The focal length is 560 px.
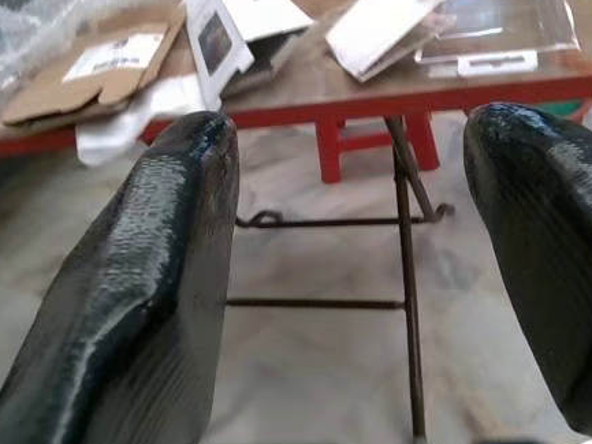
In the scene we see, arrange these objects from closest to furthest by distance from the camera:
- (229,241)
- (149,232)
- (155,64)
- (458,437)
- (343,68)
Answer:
(149,232), (229,241), (343,68), (155,64), (458,437)

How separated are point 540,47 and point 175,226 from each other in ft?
1.172

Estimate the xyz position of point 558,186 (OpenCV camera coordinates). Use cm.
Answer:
(3.1, -0.4, 6.6)

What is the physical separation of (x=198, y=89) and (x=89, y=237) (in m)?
0.390

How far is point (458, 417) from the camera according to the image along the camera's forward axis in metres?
0.936

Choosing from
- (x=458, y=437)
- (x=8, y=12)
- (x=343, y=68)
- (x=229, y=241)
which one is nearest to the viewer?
(x=229, y=241)

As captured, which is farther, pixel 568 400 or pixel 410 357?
pixel 410 357

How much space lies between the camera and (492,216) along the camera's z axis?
0.087 m

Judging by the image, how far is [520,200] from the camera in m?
0.075

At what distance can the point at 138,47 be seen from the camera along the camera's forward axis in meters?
0.555

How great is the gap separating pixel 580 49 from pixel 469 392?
75.2 centimetres

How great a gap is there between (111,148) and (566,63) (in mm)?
320

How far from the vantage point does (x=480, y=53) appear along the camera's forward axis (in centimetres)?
36.3

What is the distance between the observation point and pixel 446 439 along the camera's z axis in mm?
912

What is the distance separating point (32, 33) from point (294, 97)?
377mm

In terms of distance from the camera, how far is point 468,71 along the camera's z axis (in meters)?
0.344

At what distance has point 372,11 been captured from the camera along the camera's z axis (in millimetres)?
435

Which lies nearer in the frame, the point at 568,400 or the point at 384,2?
the point at 568,400

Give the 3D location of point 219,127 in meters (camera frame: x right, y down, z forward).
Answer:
(-0.012, -0.014, 0.084)

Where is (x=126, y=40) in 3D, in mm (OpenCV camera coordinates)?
(-180, -193, 579)

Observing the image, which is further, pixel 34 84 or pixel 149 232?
pixel 34 84

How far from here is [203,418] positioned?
7.3 centimetres

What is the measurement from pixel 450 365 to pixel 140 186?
1.028 m
